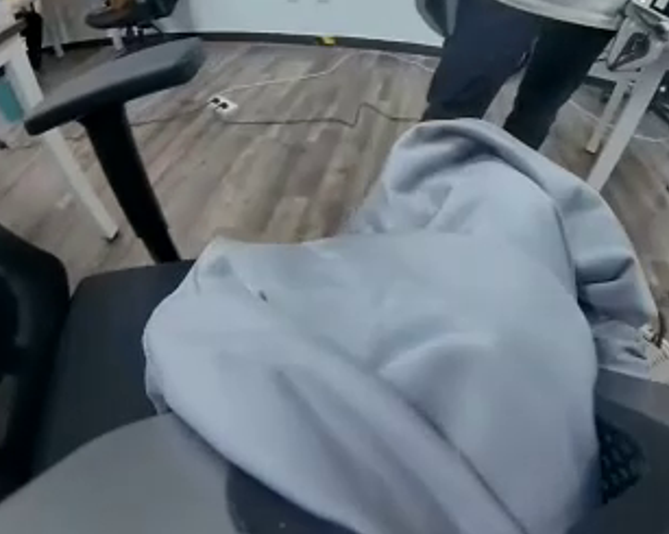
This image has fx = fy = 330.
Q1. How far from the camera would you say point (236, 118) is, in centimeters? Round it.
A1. 157 centimeters

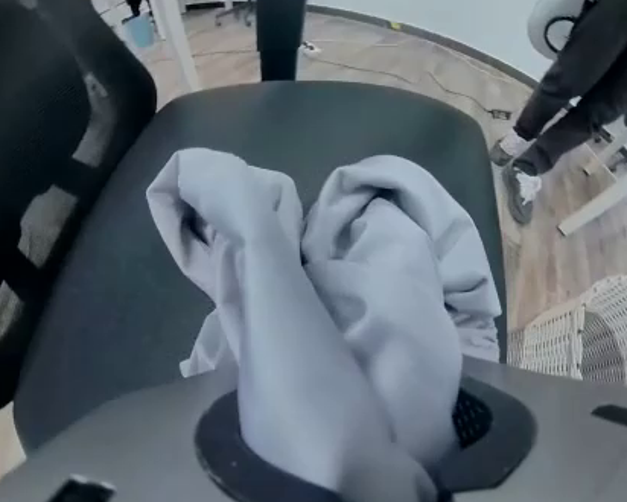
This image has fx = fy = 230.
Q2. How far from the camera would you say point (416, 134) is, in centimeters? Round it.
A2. 18 centimeters

